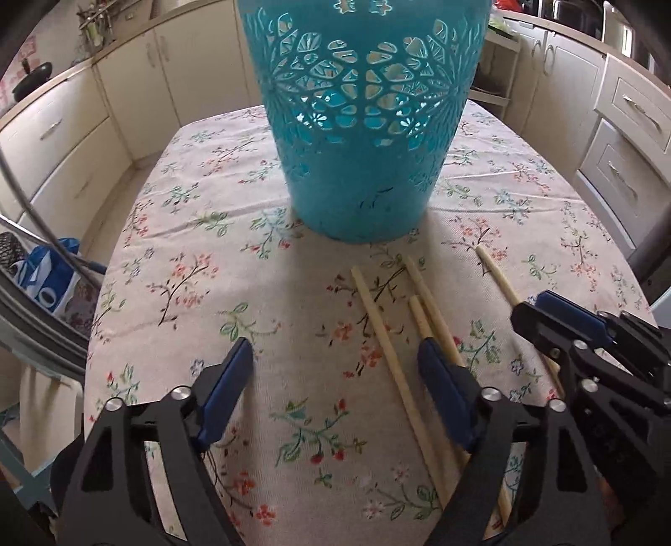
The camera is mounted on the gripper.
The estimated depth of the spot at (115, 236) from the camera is 79.4 cm.
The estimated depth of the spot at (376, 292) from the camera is 14.2 cm.
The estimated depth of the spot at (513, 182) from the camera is 20.5 cm.
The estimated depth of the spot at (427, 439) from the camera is 9.4 cm.
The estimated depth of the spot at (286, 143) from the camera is 11.8 cm.
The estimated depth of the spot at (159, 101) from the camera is 79.4 cm.
